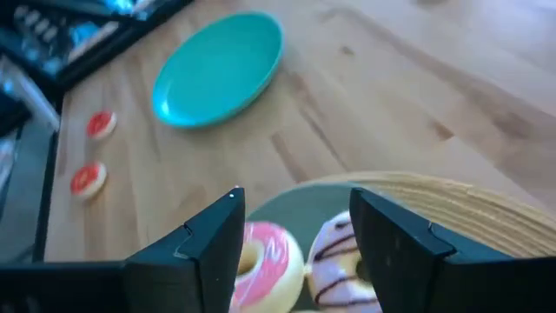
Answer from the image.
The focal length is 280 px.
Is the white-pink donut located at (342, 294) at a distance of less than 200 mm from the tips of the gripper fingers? yes
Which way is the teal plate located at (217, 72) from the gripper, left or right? left
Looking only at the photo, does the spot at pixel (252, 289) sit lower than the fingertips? yes
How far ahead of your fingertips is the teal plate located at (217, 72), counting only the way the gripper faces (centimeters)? 31.6
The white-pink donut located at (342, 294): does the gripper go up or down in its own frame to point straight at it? down
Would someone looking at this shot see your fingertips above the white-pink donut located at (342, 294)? yes
